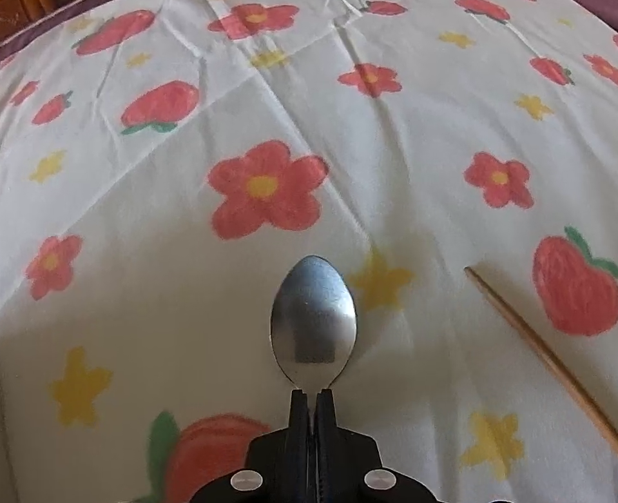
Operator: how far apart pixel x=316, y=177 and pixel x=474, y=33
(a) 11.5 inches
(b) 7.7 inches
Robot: (b)
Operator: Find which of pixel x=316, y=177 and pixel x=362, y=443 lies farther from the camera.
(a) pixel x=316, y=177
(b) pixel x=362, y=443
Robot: (a)
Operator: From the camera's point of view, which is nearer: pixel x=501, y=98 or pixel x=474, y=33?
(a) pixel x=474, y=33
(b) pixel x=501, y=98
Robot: (b)
